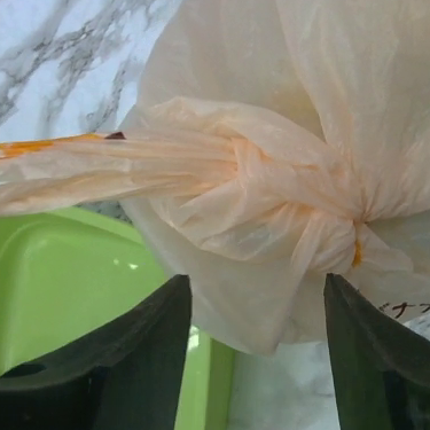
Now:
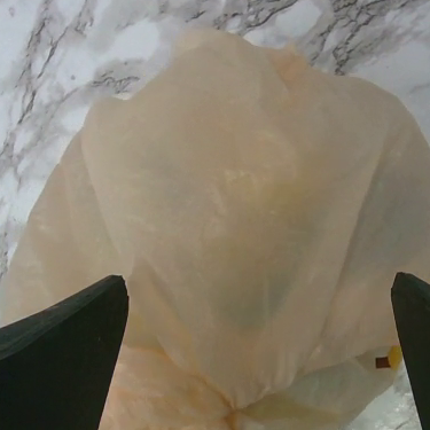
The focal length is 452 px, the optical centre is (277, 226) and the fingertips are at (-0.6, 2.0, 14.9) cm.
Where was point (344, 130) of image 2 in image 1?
out of view
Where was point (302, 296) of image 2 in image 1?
out of view
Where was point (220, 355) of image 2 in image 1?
[376, 139]
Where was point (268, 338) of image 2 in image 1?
[429, 139]
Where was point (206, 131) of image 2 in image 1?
out of view
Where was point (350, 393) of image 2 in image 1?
out of view
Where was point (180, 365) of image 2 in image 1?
[332, 138]
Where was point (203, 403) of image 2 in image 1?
[344, 188]
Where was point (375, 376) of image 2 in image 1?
out of view
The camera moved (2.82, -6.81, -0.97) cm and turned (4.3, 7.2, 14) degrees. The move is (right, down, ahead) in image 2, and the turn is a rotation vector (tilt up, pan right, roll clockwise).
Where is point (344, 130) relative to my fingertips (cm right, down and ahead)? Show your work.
Same point in image 1: out of view, so can't triangulate
Estimated depth ≈ 16.4 cm
Right of the camera = (x - centre x) * depth / focal length = (344 - 277) * 16.4 / 452 = 2.4 cm
Down from the camera = (y - centre y) * depth / focal length = (130 - 226) * 16.4 / 452 = -3.5 cm
From the fingertips = (right, down, depth) - fingertips = (2.4, -3.5, 16.4) - (-0.6, 2.0, 14.9) = (3.0, -5.5, 1.5) cm
Would the fingertips close on that exact spot? no
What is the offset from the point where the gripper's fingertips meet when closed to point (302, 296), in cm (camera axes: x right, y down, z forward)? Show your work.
Same point in image 1: out of view, so can't triangulate
Estimated depth ≈ 16.7 cm
Right of the camera = (x - centre x) * depth / focal length = (302 - 277) * 16.7 / 452 = 0.9 cm
Down from the camera = (y - centre y) * depth / focal length = (296 - 226) * 16.7 / 452 = 2.6 cm
From the fingertips = (right, down, depth) - fingertips = (0.9, 2.6, 16.7) - (-0.6, 2.0, 14.9) = (1.5, 0.6, 1.8) cm
Would the fingertips close on that exact spot? maybe
